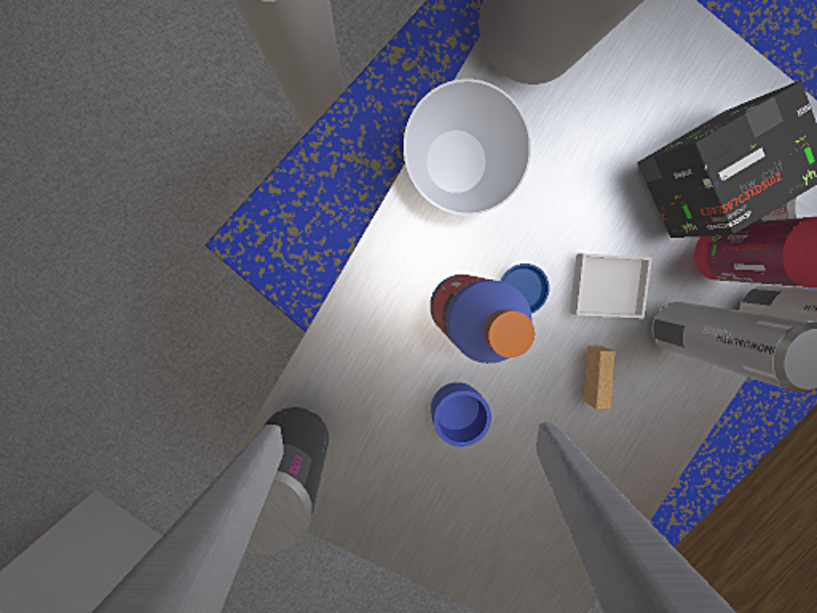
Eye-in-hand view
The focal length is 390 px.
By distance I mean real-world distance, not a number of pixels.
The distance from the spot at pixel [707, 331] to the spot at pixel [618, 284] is 3in.
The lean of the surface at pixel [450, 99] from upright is 25 degrees.
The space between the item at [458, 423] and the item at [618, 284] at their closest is 5in.
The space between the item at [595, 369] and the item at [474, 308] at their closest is 4in.
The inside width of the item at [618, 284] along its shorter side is 2in.
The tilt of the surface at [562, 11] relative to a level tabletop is 89 degrees.
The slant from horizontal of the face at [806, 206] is 0 degrees.
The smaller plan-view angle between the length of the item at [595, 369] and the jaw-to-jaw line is 89 degrees.
